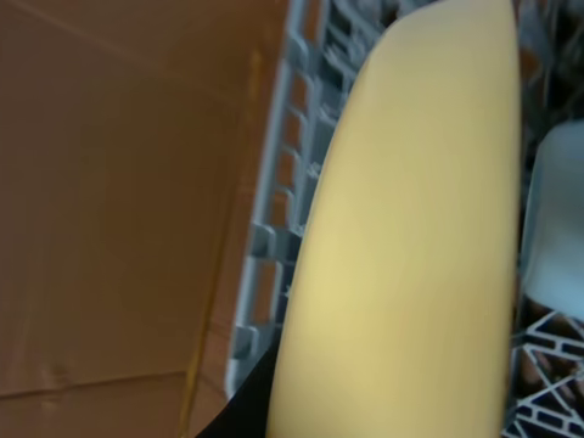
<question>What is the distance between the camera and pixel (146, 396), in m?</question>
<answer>0.527 metres, roughly.</answer>
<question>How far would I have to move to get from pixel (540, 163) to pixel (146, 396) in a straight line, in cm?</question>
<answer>Looks like 53.0 centimetres.</answer>
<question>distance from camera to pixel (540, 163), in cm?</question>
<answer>Approximately 18.9 centimetres.</answer>
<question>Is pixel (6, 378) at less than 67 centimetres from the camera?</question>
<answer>yes</answer>
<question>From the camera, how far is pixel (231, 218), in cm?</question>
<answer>57.5 centimetres.</answer>
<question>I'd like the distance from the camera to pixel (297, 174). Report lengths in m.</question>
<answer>It's about 0.401 metres away.</answer>
